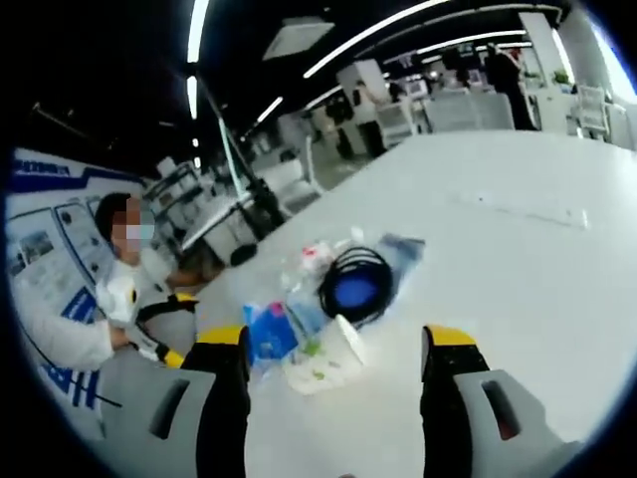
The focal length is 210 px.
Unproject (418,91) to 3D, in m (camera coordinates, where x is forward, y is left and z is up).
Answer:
(2.563, -1.372, 2.212)

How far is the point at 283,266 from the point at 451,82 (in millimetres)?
3400

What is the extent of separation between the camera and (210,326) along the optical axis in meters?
0.37

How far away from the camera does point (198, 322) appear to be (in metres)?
0.40

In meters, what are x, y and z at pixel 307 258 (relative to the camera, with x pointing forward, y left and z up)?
(0.344, 0.039, -0.043)

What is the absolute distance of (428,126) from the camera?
8.765ft

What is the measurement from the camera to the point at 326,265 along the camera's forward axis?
351 millimetres

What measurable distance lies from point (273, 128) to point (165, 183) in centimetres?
247.0

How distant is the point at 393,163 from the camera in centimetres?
71.1

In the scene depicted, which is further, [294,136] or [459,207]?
[294,136]

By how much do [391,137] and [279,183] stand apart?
1.67m

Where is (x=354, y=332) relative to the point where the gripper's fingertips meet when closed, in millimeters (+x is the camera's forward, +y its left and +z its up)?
(98, -17, -61)

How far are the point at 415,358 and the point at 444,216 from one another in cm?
26.7

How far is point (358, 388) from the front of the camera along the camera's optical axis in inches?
7.10

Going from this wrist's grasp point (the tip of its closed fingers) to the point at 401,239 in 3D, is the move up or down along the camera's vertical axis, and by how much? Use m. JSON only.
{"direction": "up", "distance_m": 0.044}

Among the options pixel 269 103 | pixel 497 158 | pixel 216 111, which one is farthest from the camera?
pixel 269 103

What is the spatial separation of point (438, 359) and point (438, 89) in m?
3.56

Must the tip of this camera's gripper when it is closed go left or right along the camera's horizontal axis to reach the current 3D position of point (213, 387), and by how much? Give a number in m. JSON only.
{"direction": "left", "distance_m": 0.053}

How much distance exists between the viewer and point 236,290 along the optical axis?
455 millimetres

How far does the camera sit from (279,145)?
13.059ft

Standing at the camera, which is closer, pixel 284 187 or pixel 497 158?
pixel 497 158

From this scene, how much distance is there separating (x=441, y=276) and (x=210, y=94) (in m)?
0.85

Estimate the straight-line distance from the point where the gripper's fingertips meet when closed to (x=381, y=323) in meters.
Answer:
0.14

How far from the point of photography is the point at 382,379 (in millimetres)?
179

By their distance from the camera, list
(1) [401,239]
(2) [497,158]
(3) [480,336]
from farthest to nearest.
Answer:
(2) [497,158]
(1) [401,239]
(3) [480,336]

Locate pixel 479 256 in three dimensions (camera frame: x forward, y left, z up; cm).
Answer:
(24.8, -21.2, -3.5)

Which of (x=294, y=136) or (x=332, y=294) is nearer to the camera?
(x=332, y=294)
